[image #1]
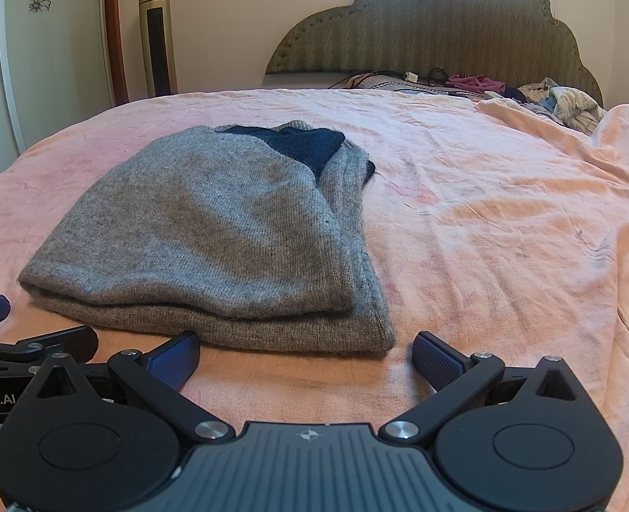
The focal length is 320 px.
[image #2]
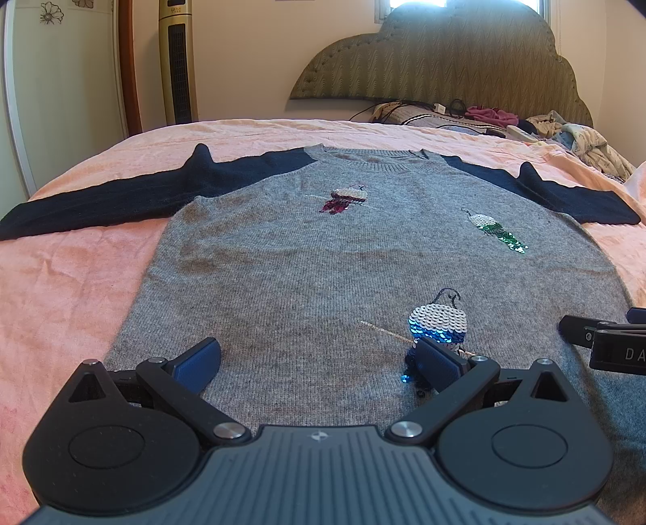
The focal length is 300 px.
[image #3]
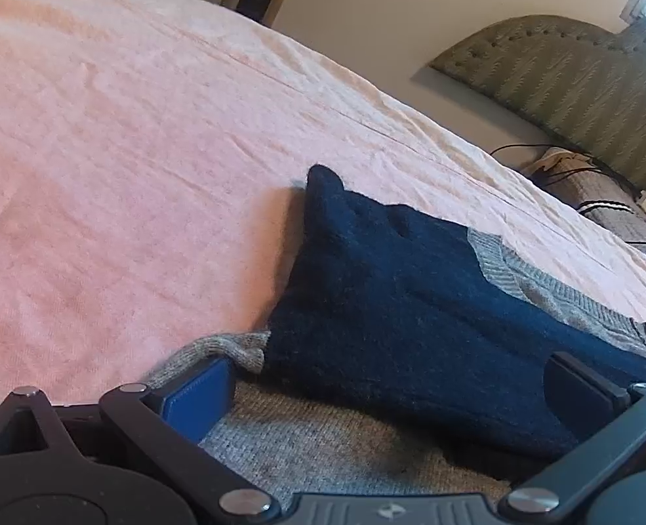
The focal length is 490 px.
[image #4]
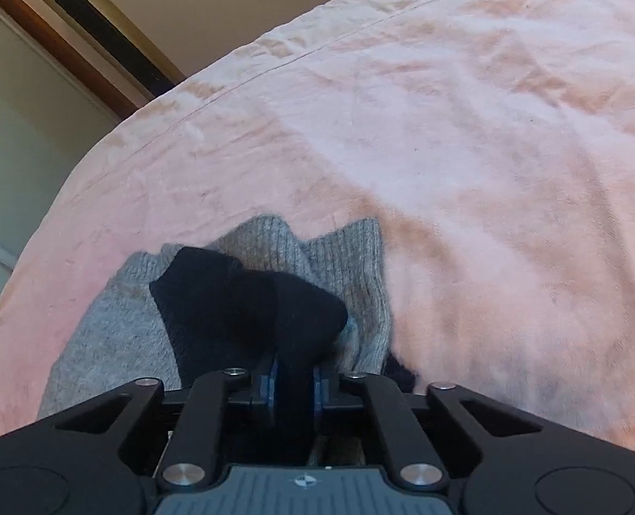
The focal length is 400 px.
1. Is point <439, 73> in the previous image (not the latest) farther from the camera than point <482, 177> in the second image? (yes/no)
Yes
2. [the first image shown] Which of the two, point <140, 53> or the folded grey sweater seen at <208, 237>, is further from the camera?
Point <140, 53>
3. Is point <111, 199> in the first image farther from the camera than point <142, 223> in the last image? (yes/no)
No
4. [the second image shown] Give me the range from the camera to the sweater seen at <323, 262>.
192 millimetres
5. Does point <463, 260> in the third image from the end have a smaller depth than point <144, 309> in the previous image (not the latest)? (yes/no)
No
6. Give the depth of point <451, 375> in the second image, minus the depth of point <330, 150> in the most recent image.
-146 millimetres
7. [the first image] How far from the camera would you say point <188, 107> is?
583 millimetres
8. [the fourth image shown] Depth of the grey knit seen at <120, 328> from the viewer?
200 millimetres
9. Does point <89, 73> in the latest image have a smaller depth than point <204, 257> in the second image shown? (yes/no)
No
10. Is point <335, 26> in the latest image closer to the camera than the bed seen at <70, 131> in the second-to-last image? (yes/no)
No
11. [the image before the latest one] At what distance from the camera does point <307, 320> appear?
174 millimetres
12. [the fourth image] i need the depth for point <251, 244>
173 millimetres
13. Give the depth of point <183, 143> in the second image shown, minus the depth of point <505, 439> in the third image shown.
308 millimetres
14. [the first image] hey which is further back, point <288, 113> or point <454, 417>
Point <288, 113>
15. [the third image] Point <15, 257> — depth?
152 millimetres
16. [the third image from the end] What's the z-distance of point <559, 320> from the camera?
150 millimetres
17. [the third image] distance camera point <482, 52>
1079 millimetres
